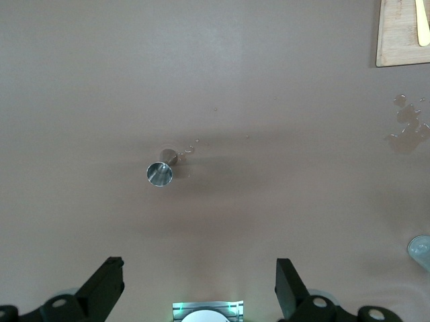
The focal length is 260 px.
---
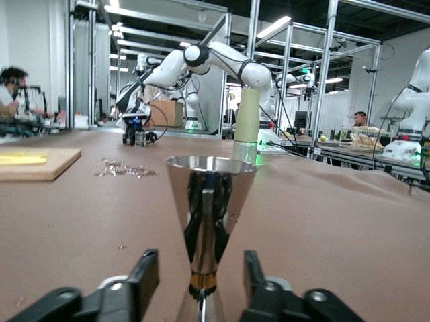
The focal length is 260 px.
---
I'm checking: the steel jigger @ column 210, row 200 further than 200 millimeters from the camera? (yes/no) no
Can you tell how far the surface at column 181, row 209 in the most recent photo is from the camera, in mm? The camera is 134 millimeters from the surface at column 181, row 209 in the most recent photo.
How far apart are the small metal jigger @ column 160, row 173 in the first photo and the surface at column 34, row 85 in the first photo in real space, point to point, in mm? It comes to 330 millimeters.
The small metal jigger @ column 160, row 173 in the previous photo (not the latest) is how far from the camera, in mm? 482 millimeters or so.
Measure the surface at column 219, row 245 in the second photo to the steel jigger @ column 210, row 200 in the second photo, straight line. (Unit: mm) I get 28 millimeters.
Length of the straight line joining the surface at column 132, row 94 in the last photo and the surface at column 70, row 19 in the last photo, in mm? 830 millimeters
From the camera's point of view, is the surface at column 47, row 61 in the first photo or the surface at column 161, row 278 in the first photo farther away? Looks like the surface at column 161, row 278 in the first photo.
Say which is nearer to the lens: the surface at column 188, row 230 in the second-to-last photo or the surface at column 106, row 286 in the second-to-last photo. The surface at column 106, row 286 in the second-to-last photo.
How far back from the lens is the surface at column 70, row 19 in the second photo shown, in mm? It's about 1548 millimeters away.
